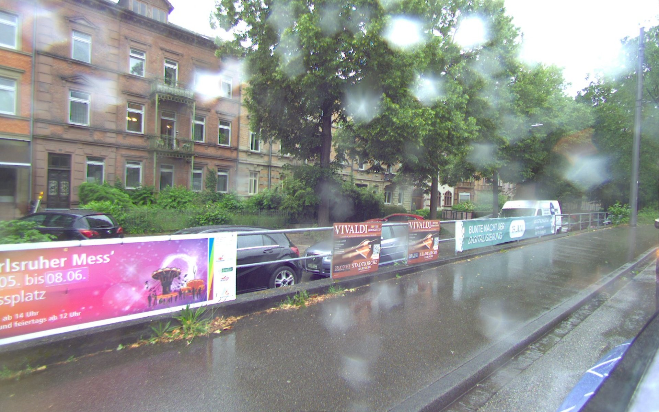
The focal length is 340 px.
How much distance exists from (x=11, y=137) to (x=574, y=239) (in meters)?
27.3

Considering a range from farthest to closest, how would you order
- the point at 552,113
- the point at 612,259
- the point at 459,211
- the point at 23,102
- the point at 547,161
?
1. the point at 459,211
2. the point at 547,161
3. the point at 552,113
4. the point at 23,102
5. the point at 612,259

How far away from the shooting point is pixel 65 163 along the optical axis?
20.2 metres

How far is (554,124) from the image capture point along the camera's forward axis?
2687 cm

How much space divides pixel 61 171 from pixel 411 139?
20220 millimetres

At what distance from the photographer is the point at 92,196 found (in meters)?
16.1

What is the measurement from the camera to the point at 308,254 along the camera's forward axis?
348 inches

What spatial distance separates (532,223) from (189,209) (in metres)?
15.6

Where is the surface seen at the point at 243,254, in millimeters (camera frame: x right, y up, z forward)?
(-1494, -923, 6254)

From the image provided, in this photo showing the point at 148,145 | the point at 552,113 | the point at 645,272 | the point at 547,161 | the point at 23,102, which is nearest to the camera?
the point at 645,272

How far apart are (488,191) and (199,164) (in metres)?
39.8

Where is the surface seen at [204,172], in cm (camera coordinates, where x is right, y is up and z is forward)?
(-912, 215, 2575)

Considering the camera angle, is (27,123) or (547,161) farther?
(547,161)

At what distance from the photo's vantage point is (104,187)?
19646mm

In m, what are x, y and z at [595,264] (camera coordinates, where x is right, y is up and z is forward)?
(6.10, -1.35, 7.69)

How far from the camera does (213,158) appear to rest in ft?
85.7

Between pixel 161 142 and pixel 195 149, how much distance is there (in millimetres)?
2725

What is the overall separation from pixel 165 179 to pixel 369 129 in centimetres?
1802

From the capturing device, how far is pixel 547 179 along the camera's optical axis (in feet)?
113

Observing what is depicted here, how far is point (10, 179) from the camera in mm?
19111

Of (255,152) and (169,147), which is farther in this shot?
(255,152)

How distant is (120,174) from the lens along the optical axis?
2198 centimetres

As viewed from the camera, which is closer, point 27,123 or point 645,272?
point 645,272
